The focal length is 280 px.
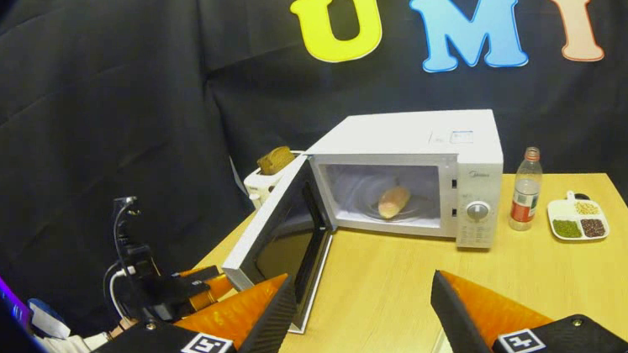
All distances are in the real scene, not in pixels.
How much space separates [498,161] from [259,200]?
595 mm

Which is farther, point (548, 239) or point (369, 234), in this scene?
point (369, 234)

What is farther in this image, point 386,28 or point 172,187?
point 172,187

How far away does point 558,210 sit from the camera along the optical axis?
43.6cm

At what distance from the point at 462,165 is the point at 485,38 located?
0.551 metres

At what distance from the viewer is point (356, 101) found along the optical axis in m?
0.893

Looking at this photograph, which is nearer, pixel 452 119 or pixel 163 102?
pixel 452 119

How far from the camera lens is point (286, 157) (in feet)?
2.527

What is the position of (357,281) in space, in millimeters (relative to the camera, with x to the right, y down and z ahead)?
(82, 245, 513)

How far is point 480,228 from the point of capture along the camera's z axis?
433mm

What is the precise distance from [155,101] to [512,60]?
132.3cm

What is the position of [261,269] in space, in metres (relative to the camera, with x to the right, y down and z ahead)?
(-0.081, 0.154, 0.374)

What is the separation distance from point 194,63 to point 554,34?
4.302 feet

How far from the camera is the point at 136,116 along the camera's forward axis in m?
0.941

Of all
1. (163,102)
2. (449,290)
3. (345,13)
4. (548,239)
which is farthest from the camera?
(163,102)

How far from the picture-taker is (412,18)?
2.163ft

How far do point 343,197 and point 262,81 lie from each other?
631 mm

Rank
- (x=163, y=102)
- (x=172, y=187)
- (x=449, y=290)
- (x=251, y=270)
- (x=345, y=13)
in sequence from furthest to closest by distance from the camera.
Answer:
(x=172, y=187) > (x=163, y=102) > (x=345, y=13) > (x=251, y=270) > (x=449, y=290)

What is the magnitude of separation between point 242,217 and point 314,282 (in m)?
0.796

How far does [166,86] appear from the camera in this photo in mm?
957

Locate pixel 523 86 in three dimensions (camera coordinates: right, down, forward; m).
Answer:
(0.617, -0.308, 0.590)

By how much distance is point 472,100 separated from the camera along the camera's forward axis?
2.299ft

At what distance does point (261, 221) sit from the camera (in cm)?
41.8
